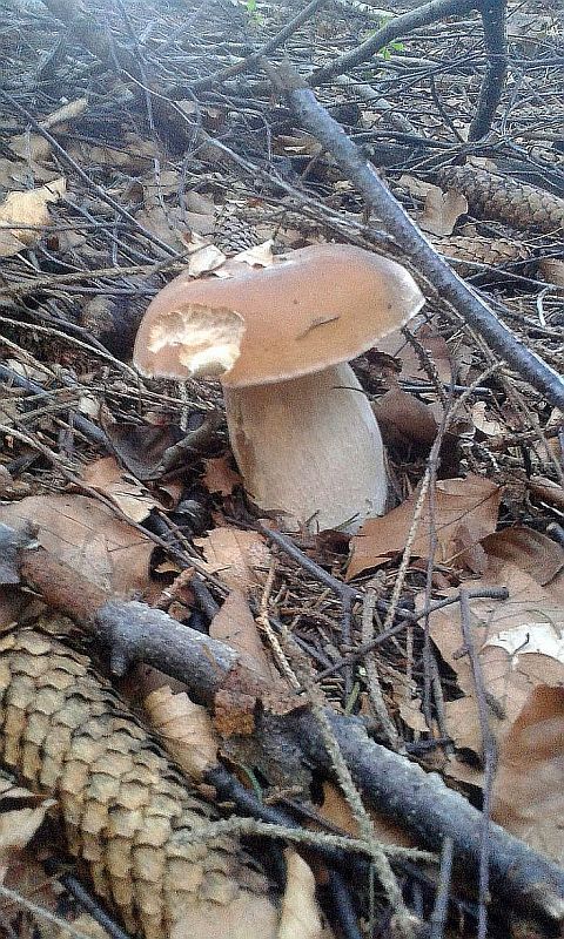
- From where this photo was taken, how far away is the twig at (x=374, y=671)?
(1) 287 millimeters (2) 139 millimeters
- (1)
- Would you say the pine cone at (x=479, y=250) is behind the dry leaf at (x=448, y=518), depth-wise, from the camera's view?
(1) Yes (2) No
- (1)
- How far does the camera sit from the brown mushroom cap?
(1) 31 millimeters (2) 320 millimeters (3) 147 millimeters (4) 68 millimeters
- (2)
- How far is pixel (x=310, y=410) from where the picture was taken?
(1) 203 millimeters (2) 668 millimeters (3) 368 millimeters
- (3)
